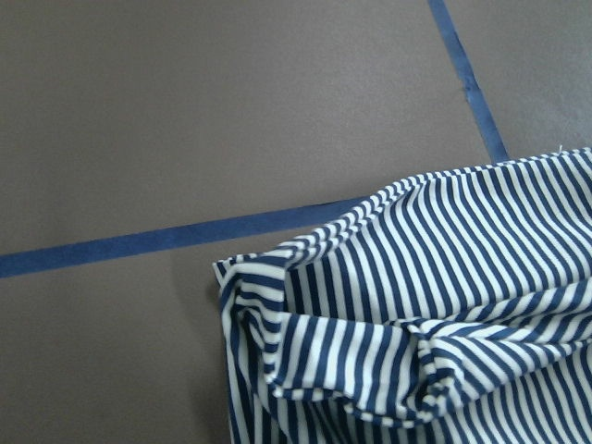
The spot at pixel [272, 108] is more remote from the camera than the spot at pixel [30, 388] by 4.9cm.
